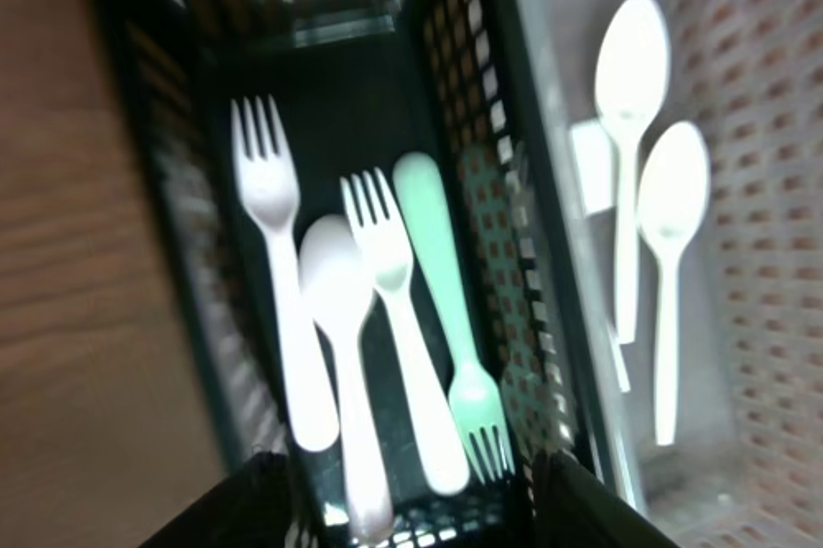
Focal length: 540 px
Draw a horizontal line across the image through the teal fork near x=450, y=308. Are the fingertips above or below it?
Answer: below
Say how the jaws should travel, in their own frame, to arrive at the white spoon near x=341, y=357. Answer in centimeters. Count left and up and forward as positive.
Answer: [2.9, -6.6, 14.0]
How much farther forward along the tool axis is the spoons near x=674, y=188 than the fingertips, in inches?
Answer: 7.8
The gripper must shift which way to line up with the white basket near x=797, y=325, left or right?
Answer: right
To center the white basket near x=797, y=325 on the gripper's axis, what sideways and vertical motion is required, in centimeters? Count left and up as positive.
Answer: [-18.4, -5.0]
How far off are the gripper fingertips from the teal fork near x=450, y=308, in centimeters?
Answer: 16.2
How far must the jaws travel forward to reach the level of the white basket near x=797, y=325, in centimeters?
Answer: 14.5
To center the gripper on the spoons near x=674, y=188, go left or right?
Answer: right
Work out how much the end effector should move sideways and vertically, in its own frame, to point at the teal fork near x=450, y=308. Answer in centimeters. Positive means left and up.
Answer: [-2.2, -4.7]
